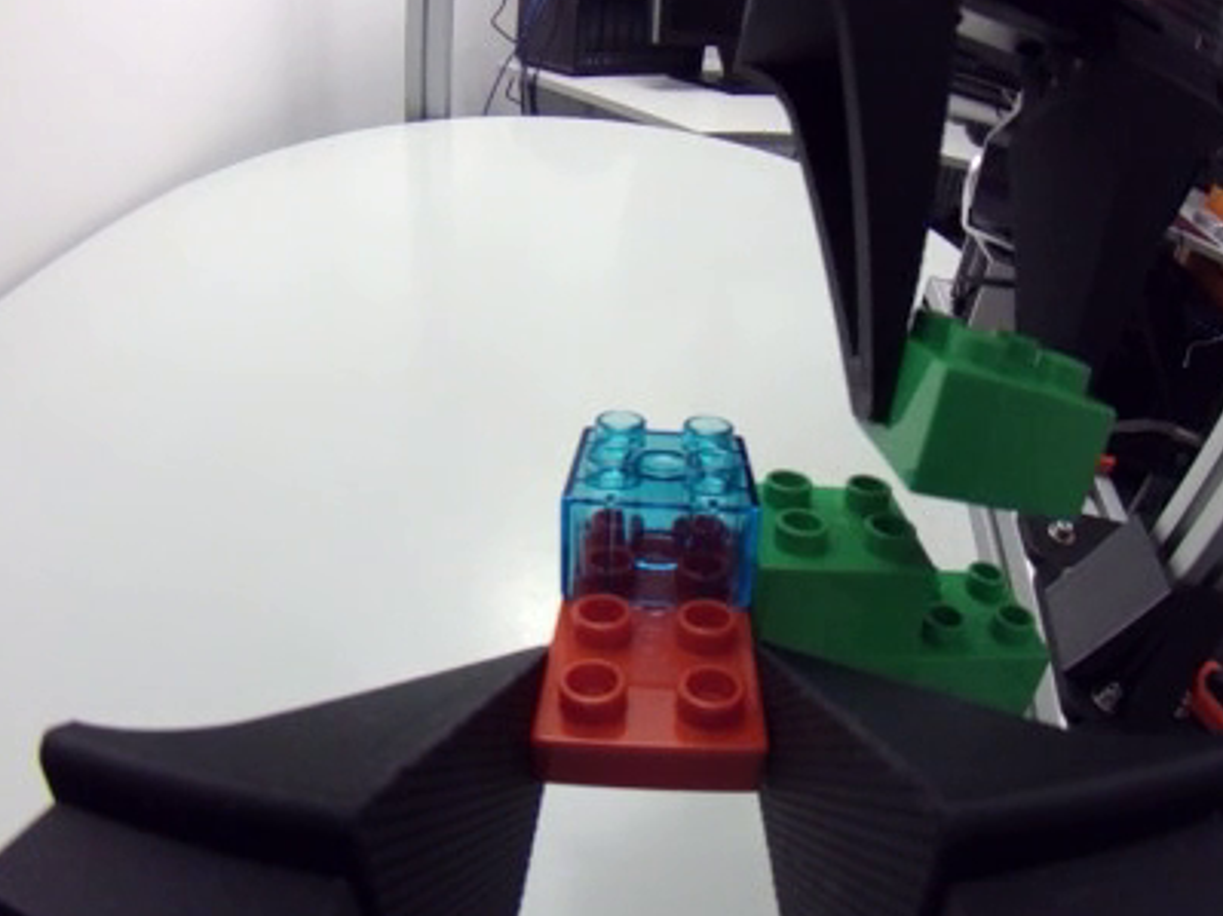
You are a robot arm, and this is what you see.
Q1. Suppose the picture is reflected across a vertical line. Would the small green brick at (994,433) then sit to the right or left of the translucent blue brick at (660,497)?
A1. left

Q2. Sliding the translucent blue brick at (660,497) straight sideways in the image until it meets the small green brick at (994,433), which direction would it travel: right or left?
A2. right

